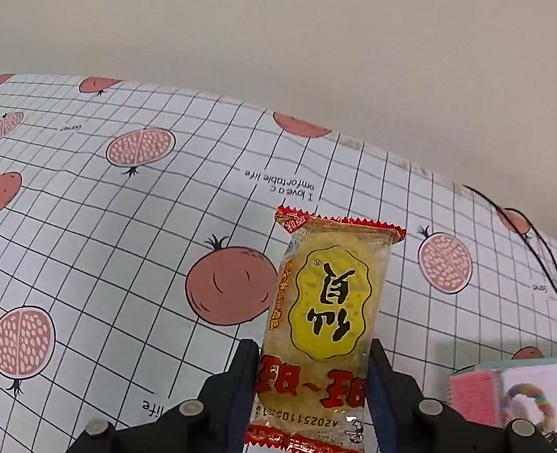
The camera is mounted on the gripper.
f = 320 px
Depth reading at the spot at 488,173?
Looks like 36.2 cm.
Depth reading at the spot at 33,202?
Looks like 24.8 cm.
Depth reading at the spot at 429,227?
Looks like 29.4 cm.
